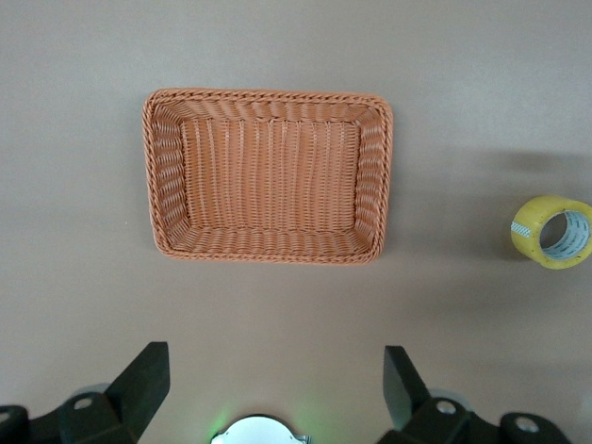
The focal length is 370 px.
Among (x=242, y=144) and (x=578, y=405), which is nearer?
(x=242, y=144)

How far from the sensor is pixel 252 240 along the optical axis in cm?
58.2

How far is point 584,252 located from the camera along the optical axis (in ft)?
1.852

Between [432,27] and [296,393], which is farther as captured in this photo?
[296,393]

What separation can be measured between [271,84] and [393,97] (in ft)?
0.611

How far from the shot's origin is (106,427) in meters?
0.088

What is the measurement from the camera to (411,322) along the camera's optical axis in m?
0.647

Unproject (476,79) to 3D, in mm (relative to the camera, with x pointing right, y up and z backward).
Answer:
(272, 214, -546)

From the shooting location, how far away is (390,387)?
0.137 metres

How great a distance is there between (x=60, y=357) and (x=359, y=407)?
567 mm

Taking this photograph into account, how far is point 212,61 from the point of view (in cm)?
54.3

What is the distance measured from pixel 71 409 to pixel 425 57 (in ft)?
1.927

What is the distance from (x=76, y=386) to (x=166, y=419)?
7.03 inches

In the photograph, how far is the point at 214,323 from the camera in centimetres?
65.0

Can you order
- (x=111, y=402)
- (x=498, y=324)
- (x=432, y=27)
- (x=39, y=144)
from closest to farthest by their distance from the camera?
(x=111, y=402), (x=432, y=27), (x=39, y=144), (x=498, y=324)

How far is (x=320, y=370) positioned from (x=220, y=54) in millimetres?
561

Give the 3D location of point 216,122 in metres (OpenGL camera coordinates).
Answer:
(-0.121, 0.152, -0.560)

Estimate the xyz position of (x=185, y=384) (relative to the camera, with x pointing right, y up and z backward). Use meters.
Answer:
(-0.209, -0.305, -0.682)

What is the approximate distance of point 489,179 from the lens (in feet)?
1.917

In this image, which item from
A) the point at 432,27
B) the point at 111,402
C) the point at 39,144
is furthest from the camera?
the point at 39,144

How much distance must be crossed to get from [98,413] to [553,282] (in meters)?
0.734

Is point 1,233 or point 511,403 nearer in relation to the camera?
point 1,233

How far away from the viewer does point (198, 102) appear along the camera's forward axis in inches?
20.06
